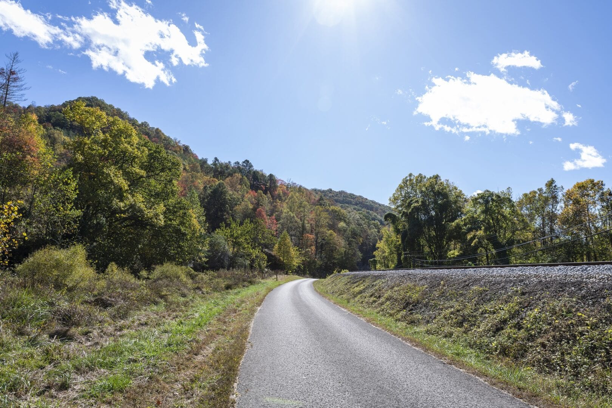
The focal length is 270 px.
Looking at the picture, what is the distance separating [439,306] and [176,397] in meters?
10.3

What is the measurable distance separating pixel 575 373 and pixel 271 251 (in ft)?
202

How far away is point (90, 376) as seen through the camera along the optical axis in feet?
17.3

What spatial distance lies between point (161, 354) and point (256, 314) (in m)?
8.41

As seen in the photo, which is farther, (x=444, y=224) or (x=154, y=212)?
(x=444, y=224)

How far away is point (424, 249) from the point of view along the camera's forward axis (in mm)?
43531

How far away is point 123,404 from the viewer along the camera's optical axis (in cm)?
442

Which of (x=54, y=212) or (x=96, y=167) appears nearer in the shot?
(x=54, y=212)

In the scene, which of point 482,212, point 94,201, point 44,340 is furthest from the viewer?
point 482,212

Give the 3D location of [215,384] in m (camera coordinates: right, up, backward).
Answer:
(-1.84, -3.65, -5.36)

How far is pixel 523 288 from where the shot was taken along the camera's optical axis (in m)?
8.76

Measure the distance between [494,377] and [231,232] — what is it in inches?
1597

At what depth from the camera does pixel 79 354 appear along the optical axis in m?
6.11

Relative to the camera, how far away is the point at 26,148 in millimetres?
17250

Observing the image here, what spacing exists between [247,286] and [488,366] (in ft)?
86.7

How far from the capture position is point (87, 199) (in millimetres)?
19500

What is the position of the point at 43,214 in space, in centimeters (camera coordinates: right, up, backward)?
(-1583, -63, -1600)

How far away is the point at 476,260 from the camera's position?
119ft

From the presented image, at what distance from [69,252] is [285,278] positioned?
137ft

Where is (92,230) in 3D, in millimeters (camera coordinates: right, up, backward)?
(-16427, -2048, -20391)

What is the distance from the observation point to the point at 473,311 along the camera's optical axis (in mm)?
9461

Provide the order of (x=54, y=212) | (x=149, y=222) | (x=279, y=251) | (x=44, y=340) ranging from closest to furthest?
1. (x=44, y=340)
2. (x=54, y=212)
3. (x=149, y=222)
4. (x=279, y=251)

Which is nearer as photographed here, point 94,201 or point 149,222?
point 94,201
